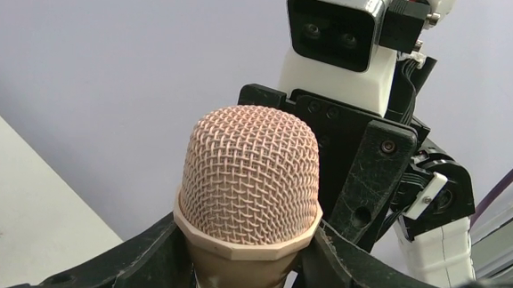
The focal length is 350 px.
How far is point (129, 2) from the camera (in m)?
0.607
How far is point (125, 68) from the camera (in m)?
0.642
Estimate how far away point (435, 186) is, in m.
0.244
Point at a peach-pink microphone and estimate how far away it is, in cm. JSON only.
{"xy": [248, 211], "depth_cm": 10.1}
